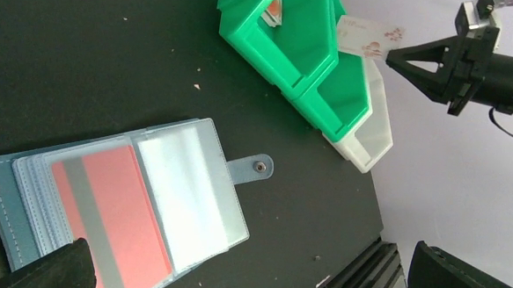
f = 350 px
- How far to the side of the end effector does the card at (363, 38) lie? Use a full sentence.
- In the left-right direction, the card at (363, 38) is displaced from the claw by 14.1 cm right.
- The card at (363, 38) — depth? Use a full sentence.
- Measured from the camera, the card at (363, 38) is 44.3 cm away.
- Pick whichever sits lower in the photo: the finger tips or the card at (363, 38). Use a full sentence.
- The finger tips are lower in the photo.
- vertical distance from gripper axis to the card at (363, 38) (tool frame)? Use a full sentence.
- In the wrist camera image, the vertical offset of the card at (363, 38) from the gripper's pointing line is 0.4 cm up.
